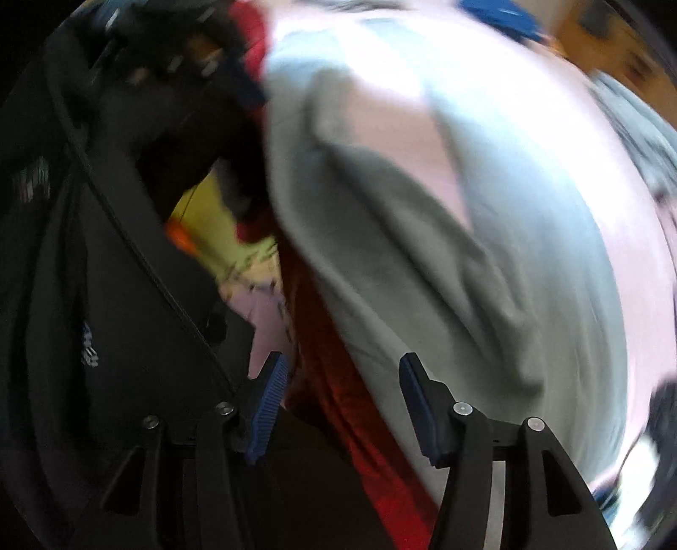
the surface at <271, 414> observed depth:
8.3 centimeters
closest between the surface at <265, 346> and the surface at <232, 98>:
The surface at <232, 98>
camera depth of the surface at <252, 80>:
14.2 centimeters
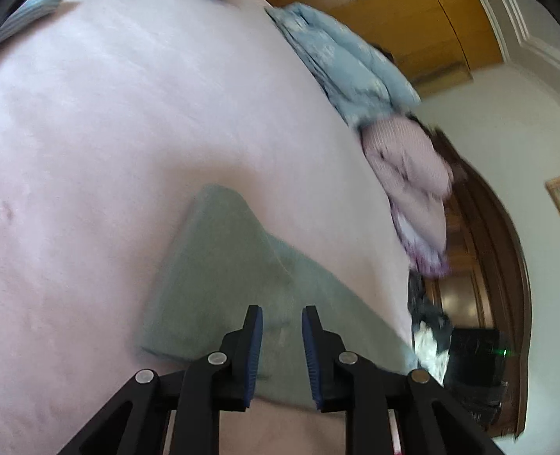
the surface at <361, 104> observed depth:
71.4 centimeters
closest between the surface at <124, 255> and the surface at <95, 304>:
The surface at <95, 304>
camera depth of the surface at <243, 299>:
17.4 centimeters
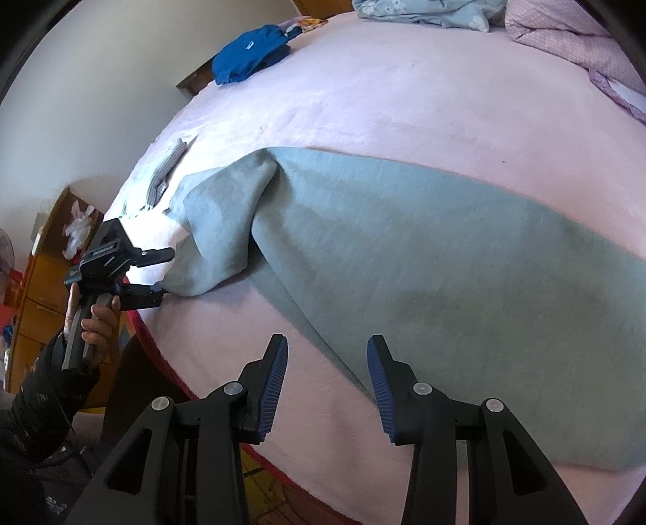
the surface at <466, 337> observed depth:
13.6 centimeters
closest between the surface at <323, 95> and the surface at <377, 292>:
The surface at <377, 292>
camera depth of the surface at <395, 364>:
9.4 centimeters
